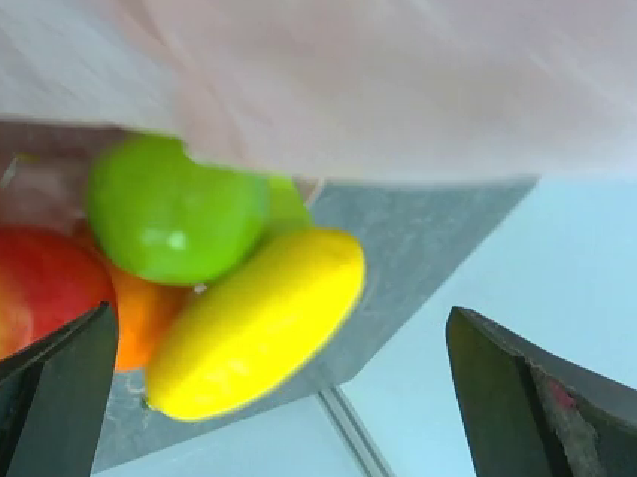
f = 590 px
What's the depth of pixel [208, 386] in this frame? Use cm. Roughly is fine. 25 cm, roughly.
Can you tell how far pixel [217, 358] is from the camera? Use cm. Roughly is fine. That's 25 cm.
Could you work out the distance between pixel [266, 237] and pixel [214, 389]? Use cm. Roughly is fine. Close to 7 cm.
